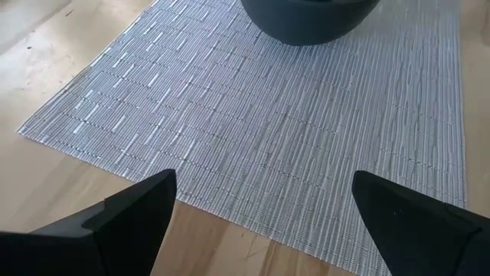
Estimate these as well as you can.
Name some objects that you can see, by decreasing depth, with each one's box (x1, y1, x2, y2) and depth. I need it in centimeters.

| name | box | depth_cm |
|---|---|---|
| gray woven placemat | [19, 0, 466, 275] | 22.2 |
| dark gray bowl | [241, 0, 379, 45] | 21.8 |

